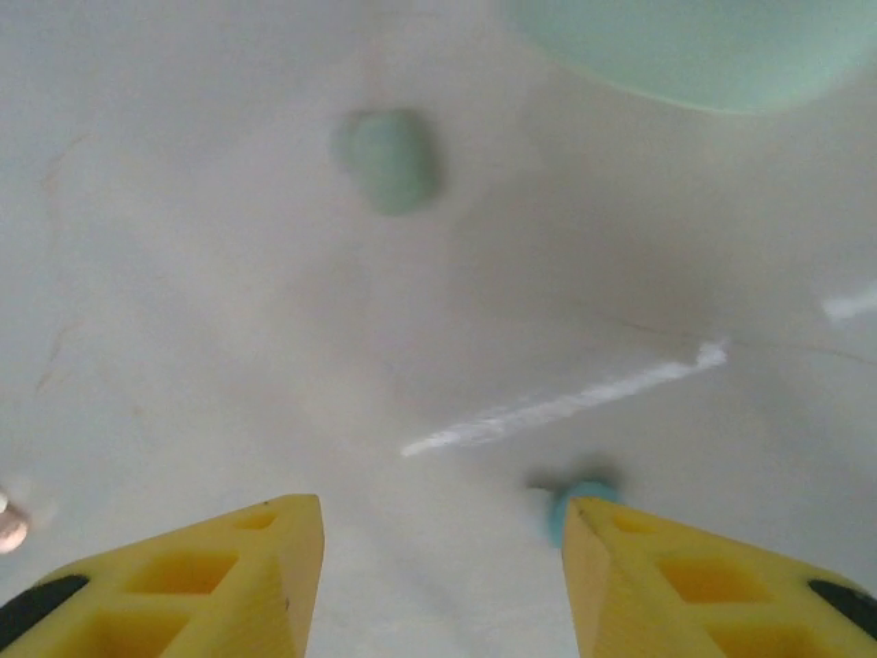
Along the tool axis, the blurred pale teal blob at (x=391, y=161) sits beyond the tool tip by 5.5 cm.
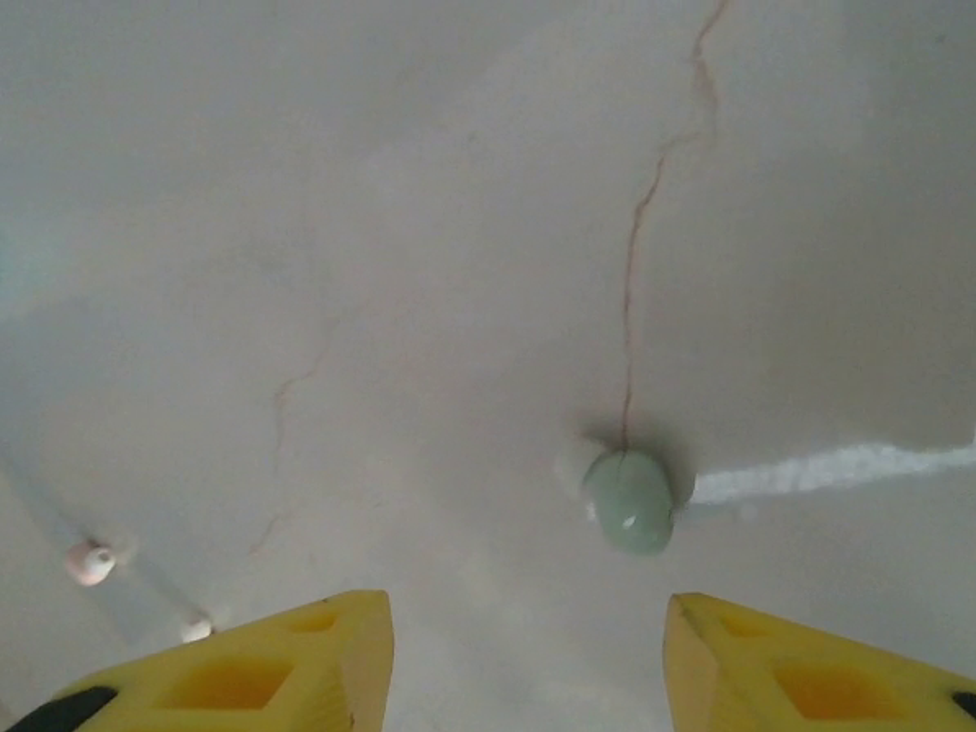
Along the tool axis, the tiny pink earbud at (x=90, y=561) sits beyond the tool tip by 16.0 cm.
